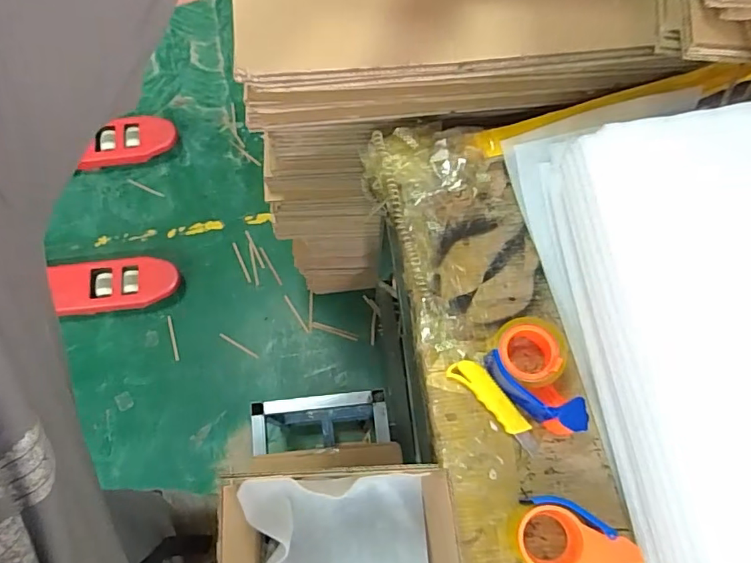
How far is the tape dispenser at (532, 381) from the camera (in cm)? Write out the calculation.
Edges: (517, 317), (560, 436)
Physical size parallel to the image plane ≈ 17.0 cm
Apparent size = √((560 − 517)² + (436 − 317)²) = 127 px
Focal length ≈ 500 px
Distance = focal length × physical size / apparent size = 500 × 17.0 / 127 = 66.9 cm
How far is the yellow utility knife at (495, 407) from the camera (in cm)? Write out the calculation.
Edges: (450, 365), (537, 448)
Physical size parallel to the image plane ≈ 16.6 cm
Apparent size = √((537 − 450)² + (448 − 365)²) = 120 px
Distance = focal length × physical size / apparent size = 500 × 16.6 / 120 = 69.2 cm
